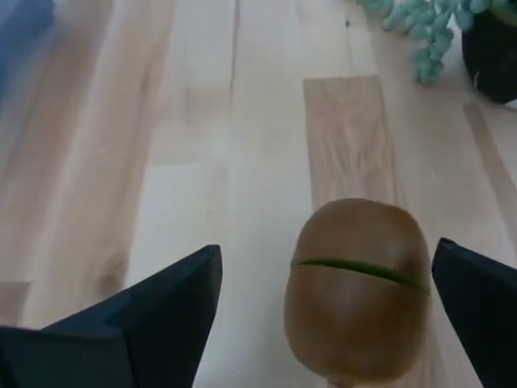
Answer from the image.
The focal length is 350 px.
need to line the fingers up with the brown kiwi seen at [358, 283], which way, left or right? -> right
